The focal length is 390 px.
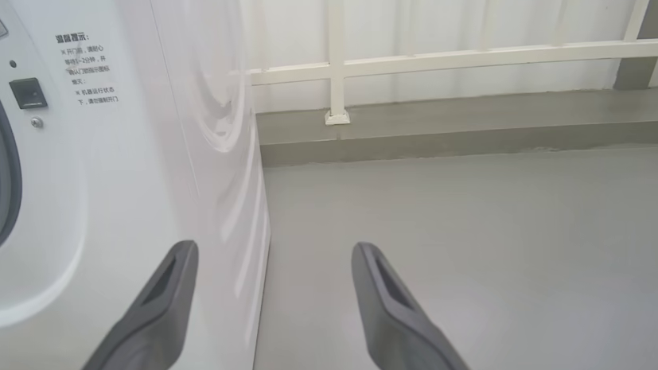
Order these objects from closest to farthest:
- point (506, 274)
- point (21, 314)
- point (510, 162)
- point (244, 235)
point (21, 314) → point (244, 235) → point (506, 274) → point (510, 162)

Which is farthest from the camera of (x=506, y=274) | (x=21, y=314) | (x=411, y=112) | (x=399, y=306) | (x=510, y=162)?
(x=411, y=112)

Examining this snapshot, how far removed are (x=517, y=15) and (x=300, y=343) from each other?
108.5 cm

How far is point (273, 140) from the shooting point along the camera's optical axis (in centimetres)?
119.9

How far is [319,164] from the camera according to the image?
120.4 centimetres

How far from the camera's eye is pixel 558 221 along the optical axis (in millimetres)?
907

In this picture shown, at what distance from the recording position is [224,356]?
418mm

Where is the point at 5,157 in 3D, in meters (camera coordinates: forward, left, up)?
(0.290, 0.271, 0.026)

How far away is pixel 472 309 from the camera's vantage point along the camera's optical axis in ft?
2.271

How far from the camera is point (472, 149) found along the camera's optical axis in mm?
1199

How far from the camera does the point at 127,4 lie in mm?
243

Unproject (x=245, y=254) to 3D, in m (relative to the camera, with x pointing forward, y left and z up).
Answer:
(0.563, 0.123, -0.102)

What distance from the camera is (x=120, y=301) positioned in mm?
351

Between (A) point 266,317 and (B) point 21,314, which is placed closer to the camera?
(B) point 21,314

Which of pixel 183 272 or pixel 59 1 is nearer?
pixel 183 272

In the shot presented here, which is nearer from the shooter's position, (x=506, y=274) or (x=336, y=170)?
(x=506, y=274)

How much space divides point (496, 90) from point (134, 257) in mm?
1335

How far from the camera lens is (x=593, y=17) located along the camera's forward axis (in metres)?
1.214

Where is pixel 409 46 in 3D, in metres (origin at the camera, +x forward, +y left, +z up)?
(1.220, -0.225, 0.398)

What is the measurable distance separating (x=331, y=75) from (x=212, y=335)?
97.7cm

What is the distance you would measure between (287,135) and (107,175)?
37.39 inches

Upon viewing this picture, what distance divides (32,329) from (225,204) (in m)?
0.256

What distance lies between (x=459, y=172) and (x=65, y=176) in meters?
0.989
